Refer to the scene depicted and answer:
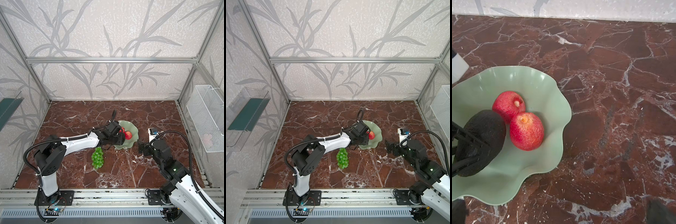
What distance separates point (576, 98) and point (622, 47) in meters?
0.184

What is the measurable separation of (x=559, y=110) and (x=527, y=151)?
8.6 cm

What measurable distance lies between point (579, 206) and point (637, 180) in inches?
3.69

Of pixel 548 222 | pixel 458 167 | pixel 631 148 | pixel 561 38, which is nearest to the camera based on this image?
pixel 458 167

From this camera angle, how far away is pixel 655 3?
19.68 inches

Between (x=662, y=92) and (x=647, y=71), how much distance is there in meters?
0.057

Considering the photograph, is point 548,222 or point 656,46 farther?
point 656,46

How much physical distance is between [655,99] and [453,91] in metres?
0.374

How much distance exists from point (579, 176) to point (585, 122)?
9.3 centimetres

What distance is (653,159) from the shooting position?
0.301m

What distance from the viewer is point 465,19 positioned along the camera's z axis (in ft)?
1.859

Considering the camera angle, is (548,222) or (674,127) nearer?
(548,222)

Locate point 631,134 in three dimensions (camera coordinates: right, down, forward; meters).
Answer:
(0.114, 0.036, 0.326)

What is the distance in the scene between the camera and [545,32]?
0.501m

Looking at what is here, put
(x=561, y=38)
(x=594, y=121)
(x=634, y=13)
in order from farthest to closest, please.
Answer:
(x=634, y=13), (x=561, y=38), (x=594, y=121)

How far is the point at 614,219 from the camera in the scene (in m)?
0.261

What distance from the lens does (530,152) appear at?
31.0cm

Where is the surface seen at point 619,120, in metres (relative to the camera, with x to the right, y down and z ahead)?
(0.099, 0.014, 0.342)

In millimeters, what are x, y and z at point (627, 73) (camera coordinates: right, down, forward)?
(136, -79, 403)

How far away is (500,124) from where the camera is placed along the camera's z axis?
0.894 feet

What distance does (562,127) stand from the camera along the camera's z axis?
26.5cm
